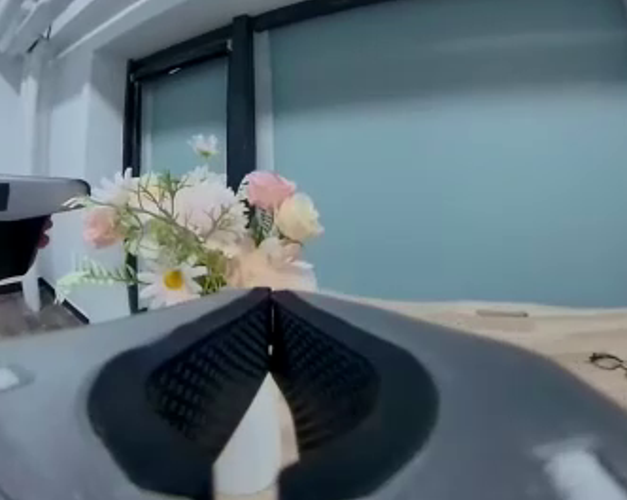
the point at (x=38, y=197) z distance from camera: 14 cm
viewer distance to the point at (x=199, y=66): 121 cm
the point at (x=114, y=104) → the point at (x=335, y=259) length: 161 cm
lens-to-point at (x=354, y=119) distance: 104 cm
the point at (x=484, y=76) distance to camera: 83 cm
